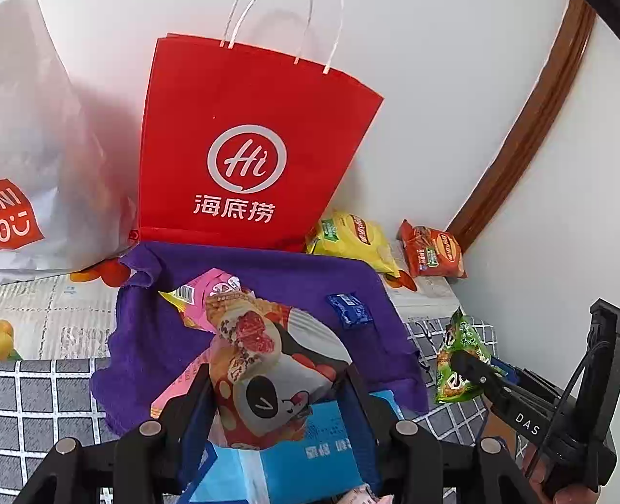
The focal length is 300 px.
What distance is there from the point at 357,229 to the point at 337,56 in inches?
11.16

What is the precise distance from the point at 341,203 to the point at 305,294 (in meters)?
0.22

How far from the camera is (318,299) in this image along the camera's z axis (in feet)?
1.31

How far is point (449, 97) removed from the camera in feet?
1.47

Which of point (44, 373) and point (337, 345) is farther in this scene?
point (44, 373)

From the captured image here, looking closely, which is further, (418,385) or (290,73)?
(418,385)

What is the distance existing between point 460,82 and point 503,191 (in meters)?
0.29

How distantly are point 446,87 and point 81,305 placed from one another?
63.4 centimetres

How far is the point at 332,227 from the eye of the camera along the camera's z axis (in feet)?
1.53

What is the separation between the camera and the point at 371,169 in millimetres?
514

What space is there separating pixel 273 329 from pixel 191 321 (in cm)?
21.5

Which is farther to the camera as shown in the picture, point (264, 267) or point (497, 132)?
point (497, 132)

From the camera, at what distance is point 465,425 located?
1.118 feet

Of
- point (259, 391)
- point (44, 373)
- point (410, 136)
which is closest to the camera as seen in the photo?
point (259, 391)

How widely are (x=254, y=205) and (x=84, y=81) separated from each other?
0.28m

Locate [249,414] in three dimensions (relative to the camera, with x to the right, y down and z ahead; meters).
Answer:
(-0.019, 0.053, 0.085)

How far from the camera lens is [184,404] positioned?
2.89 inches

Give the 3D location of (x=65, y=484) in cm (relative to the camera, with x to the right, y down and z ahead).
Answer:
(-5.3, 4.9, 3.2)

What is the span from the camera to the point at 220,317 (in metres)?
0.10

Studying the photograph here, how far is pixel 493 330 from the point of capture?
0.56 meters

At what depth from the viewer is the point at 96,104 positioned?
27.0cm

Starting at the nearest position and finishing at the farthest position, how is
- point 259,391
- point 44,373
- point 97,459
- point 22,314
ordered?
point 97,459 < point 259,391 < point 44,373 < point 22,314

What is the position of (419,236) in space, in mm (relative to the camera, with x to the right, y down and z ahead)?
(225, -37, 587)
